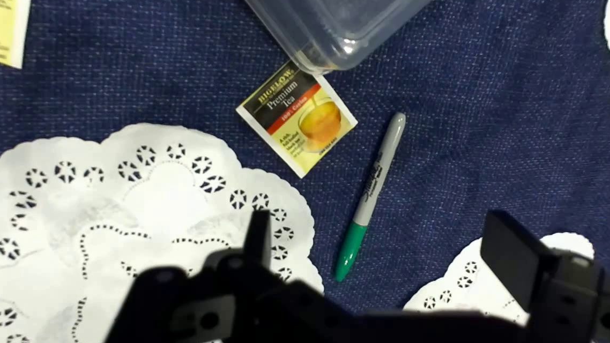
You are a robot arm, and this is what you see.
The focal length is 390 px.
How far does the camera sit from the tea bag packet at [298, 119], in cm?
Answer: The tea bag packet at [298, 119] has a depth from the camera of 25.6 cm.
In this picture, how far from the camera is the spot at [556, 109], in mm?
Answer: Looking through the camera, the spot at [556, 109] is about 307 mm away.
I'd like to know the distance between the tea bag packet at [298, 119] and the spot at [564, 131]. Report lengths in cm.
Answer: The actual distance between the tea bag packet at [298, 119] and the spot at [564, 131] is close to 21.8 cm.
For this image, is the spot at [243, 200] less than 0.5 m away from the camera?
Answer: Yes.
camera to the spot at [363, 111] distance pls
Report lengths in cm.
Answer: Measured from the camera, the spot at [363, 111] is 26.9 cm away.
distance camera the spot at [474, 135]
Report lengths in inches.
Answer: The camera sees the spot at [474, 135] at a depth of 11.5 in.
